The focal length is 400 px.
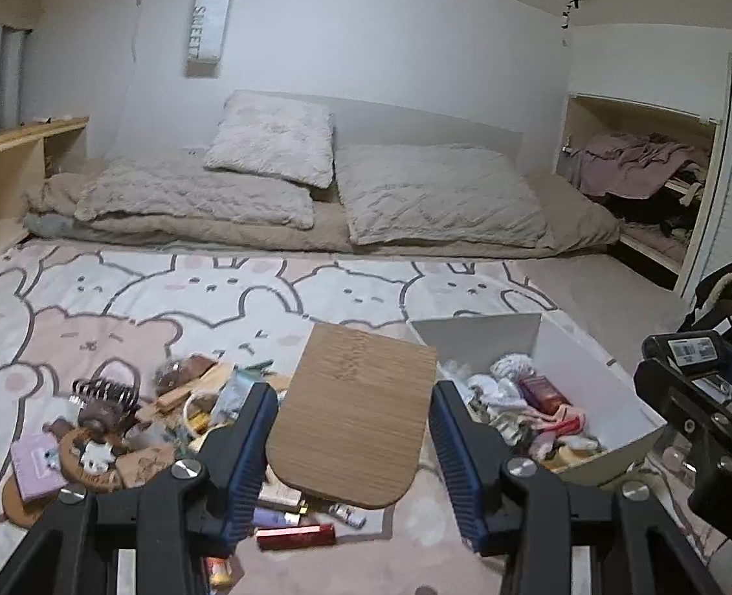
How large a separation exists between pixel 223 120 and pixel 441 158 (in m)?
0.73

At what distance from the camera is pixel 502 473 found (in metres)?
0.08

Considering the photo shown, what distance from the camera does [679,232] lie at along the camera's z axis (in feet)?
3.74

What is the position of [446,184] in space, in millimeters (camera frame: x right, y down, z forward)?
(252, -349, 1191)

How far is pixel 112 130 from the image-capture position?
1140 mm

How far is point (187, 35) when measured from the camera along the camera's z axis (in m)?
1.06

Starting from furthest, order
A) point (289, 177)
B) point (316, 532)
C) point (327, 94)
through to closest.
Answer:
point (327, 94) → point (289, 177) → point (316, 532)

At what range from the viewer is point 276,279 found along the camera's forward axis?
0.87 metres

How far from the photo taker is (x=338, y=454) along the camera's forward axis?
0.343 feet

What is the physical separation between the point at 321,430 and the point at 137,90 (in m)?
1.48

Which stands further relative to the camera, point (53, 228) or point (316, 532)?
point (53, 228)

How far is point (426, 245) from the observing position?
1.14 metres

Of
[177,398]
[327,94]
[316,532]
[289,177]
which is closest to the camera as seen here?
[316,532]

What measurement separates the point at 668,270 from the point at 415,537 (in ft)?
4.25

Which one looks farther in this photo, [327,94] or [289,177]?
[327,94]

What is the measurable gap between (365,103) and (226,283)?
893mm

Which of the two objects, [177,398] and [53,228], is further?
[53,228]

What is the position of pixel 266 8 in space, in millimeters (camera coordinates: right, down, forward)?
(-333, -998, 1076)

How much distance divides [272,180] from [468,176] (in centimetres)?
63.1

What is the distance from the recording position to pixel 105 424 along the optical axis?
38.2 cm

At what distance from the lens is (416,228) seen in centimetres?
111.8

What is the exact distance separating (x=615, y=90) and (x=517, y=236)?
31.68 inches

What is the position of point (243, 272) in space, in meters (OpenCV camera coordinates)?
(-0.280, -0.057, 0.880)
